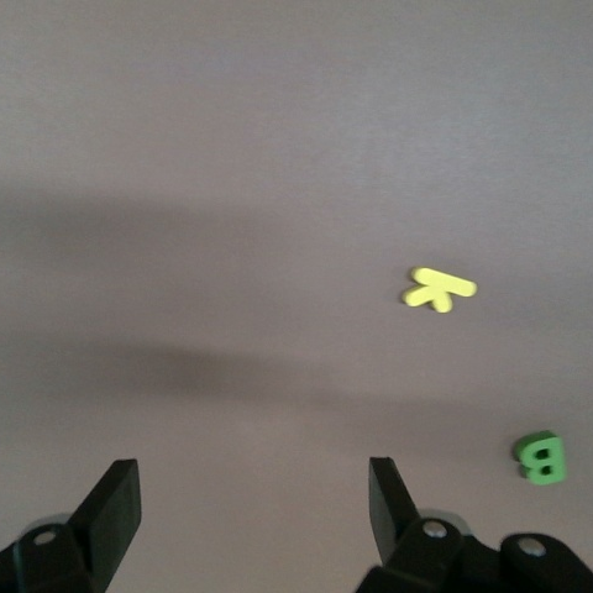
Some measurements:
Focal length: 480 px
How big is the sideways gap from the hand to the yellow letter, and which way?
a: right 9.5 centimeters
b: left 9.5 centimeters
a: right 9.5 centimeters
Would moving the gripper 20 centimeters in its pointing direction leave it still before the yellow letter?
a: No
b: Yes
a: No
Using the camera on my hand, how far up or down is the yellow letter from where I point?
a: down 5.3 centimeters
b: up 5.3 centimeters
b: up 5.3 centimeters
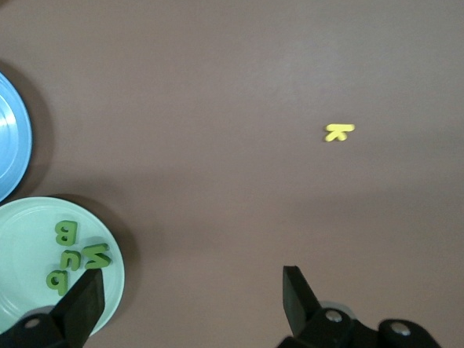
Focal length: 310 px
How big is the sideways gap from the hand to the plate located at (9, 246), and which way?
a: left 25.4 centimeters
b: right 25.4 centimeters
a: left 25.4 centimeters
Would moving the gripper 10 centimeters in its pointing direction leave it still before the plate located at (9, 246)?
a: Yes
b: No
a: Yes
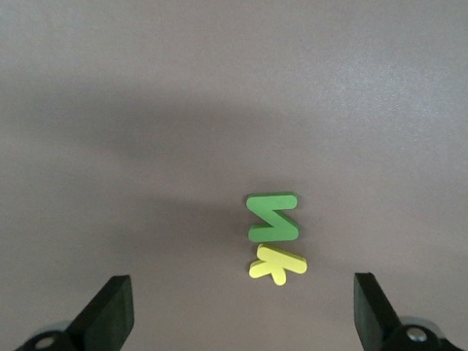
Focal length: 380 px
How big is the sideways gap from the hand to the yellow letter located at (278, 264), and which way (cm)?
Right 1.8 centimeters
Would moving the gripper 3.6 centimeters in its pointing direction leave it still before the yellow letter located at (278, 264)?
a: No
b: Yes
b: Yes
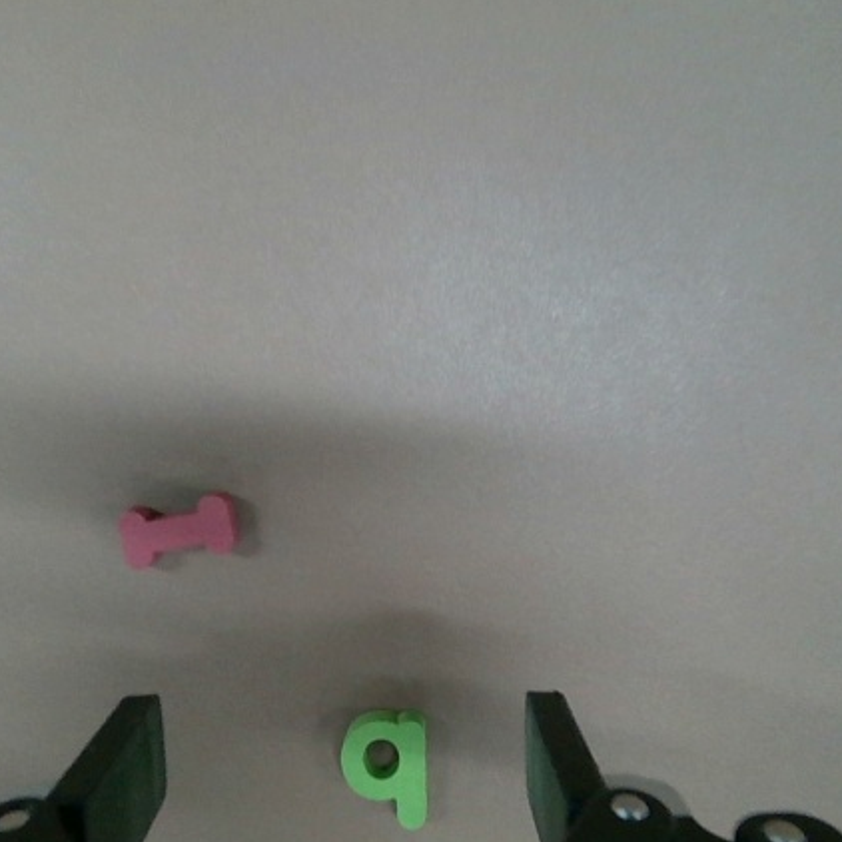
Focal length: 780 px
How big is the sideways gap from the hand to the green letter located at (386, 767), and which way (cm)?
Right 0.9 centimeters
Would moving the gripper 8 centimeters in its pointing direction leave it still before the green letter located at (386, 767)?
a: Yes
b: No
b: No
